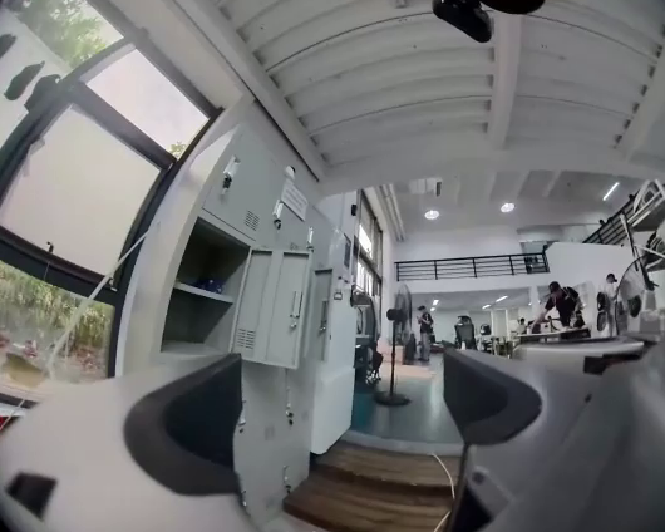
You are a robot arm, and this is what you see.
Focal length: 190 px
1. Tell me the distance from the viewpoint to point <334, 89>.
4 feet
2. What's the range from the camera to point <441, 195>?
16 feet
3. Which object, point <417, 119> or point <360, 163>, has more distance to the camera?
point <360, 163>
4. What is the depth value of point <448, 109>?
4 feet
5. What's the distance from my viewpoint to point <349, 270>?
9 feet
